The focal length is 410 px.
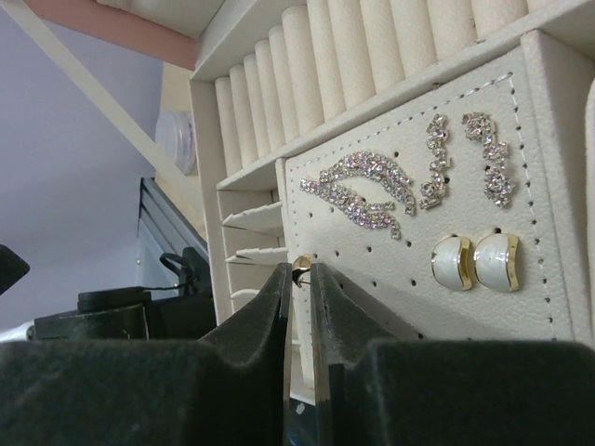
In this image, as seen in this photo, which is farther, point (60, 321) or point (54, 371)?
point (60, 321)

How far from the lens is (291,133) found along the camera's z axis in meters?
0.18

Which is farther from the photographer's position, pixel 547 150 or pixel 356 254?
pixel 356 254

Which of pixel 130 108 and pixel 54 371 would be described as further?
pixel 130 108

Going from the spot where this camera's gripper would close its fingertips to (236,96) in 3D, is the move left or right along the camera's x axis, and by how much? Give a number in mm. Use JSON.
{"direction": "left", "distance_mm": 34}

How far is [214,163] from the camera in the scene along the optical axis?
22.5 centimetres

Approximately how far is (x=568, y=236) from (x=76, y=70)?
212mm

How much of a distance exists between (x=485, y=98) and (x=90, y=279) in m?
0.64

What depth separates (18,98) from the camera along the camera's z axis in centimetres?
46.7

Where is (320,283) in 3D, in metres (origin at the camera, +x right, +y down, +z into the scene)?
(0.007, 0.018, 0.118)

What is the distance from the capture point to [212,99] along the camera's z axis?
0.752 ft

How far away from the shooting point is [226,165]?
226mm

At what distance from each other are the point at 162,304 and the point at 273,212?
0.724ft

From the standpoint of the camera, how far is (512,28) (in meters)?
0.09

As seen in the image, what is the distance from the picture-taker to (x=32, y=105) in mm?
477

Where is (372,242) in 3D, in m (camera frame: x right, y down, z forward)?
(0.025, 0.007, 0.134)

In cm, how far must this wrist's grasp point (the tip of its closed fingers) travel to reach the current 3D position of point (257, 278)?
8.0

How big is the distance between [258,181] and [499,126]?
13.4cm

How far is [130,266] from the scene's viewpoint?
643 mm

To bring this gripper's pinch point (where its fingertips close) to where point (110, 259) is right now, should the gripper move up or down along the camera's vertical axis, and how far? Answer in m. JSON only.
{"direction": "down", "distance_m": 0.038}

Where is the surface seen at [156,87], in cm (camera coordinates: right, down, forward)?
(-18.7, -18.0, 54.3)

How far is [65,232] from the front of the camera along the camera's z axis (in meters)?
0.56

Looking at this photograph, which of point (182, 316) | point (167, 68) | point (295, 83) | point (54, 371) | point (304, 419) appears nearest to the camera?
point (54, 371)

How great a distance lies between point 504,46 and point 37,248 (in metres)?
0.61

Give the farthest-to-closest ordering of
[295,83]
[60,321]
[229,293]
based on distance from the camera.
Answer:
1. [60,321]
2. [229,293]
3. [295,83]

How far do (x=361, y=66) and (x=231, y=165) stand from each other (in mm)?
101

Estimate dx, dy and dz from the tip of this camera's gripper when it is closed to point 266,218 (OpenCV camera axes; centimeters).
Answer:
(-1.7, -2.0, 5.2)
